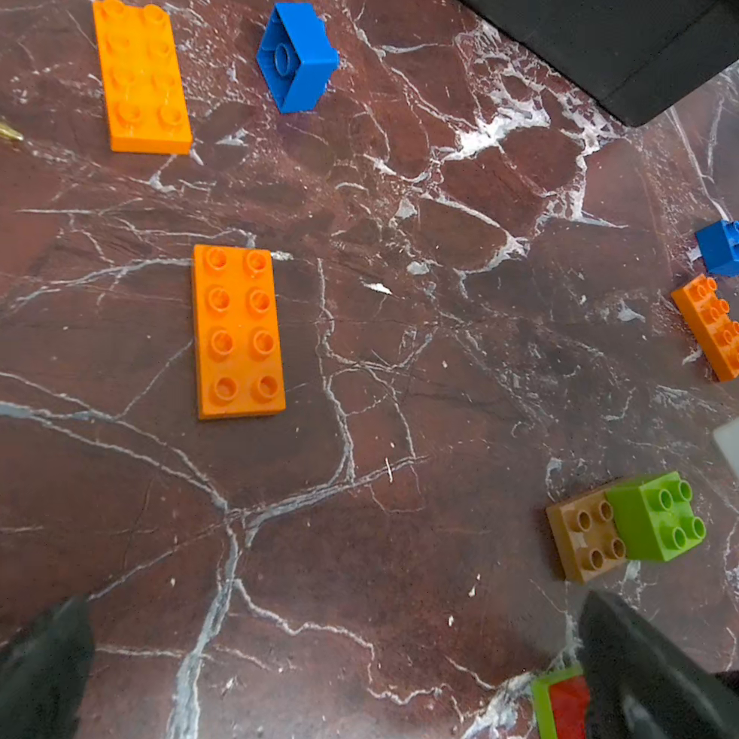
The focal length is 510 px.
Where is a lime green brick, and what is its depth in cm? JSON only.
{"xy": [659, 527], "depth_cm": 23.3}
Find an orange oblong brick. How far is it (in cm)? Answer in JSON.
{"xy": [704, 307], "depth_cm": 33.9}
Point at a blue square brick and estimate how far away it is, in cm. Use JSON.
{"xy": [298, 59], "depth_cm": 23.4}
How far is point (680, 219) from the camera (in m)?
0.38
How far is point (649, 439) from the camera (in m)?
0.29
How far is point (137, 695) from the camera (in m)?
0.16
